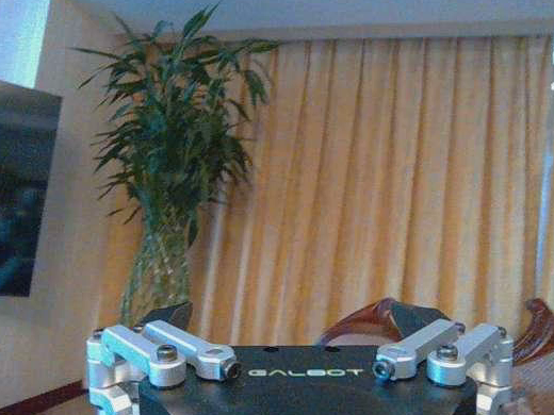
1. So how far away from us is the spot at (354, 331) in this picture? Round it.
6 feet.
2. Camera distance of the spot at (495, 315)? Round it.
7 feet.
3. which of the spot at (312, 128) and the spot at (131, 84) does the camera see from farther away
The spot at (312, 128).
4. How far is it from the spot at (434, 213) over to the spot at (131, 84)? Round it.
5 feet.
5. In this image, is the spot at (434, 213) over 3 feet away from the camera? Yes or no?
Yes.
